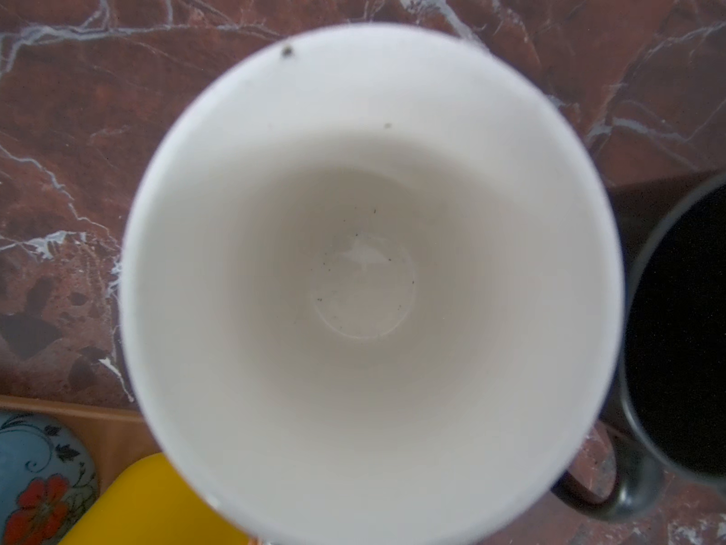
The estimated depth of point (0,222) from the camera is 14.9 cm.
Point (589,468) has a depth from the camera of 19.7 cm.
The distance between the lens and point (109,324) is 15.9 cm.
The distance between the camera and point (712,373) comes out to 11.1 cm.
The camera sees point (686,488) at a depth of 20.5 cm.
